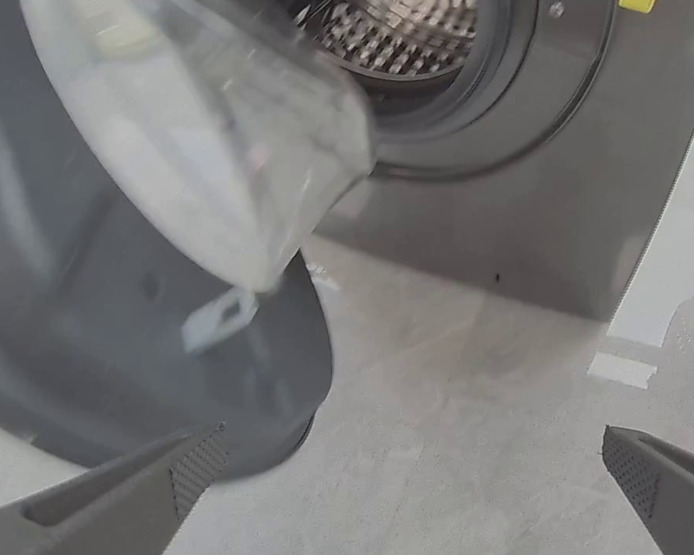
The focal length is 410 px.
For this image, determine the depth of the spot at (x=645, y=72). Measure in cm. 19 centimetres
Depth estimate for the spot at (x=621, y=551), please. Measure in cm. 37 centimetres
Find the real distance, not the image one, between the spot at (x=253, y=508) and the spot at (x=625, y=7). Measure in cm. 70 centimetres
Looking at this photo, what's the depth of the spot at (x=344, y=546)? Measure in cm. 50 centimetres
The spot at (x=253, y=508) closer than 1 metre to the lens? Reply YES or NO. YES
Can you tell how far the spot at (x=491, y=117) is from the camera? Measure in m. 0.30 metres
